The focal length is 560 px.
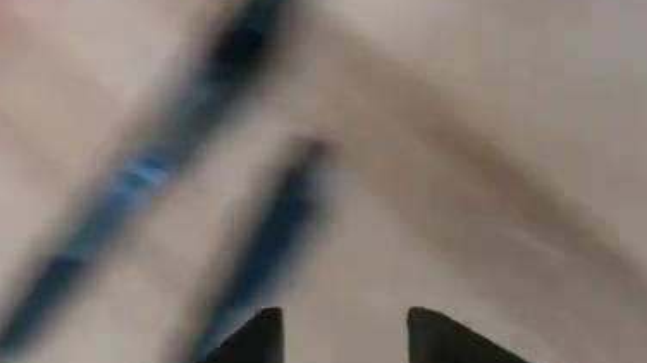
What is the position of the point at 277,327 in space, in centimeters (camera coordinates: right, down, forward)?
(-0.8, 2.5, 9.4)

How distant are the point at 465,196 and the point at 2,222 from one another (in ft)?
0.37

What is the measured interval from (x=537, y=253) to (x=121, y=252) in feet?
0.30

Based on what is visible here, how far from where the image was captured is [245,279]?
0.407 ft

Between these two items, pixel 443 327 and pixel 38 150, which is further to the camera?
pixel 38 150

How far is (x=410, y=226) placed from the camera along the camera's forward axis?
0.12 meters

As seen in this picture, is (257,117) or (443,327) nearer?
(443,327)

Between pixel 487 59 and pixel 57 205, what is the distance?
0.10 meters

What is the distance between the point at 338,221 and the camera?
0.12m

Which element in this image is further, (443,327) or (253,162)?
(253,162)

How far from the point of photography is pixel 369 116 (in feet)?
0.37

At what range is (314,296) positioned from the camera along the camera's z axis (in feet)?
0.40

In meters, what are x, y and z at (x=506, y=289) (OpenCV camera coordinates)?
(0.037, 0.022, 0.113)

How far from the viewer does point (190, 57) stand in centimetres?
11.8

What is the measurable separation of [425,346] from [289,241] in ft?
0.13

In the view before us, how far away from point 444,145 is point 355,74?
0.02 metres

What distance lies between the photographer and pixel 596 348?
11.1 centimetres

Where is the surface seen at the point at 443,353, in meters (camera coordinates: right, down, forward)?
(0.018, 0.027, 0.085)

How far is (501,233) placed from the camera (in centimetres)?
11.1

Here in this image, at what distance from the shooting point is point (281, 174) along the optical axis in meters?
0.12

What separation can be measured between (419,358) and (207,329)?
54 mm
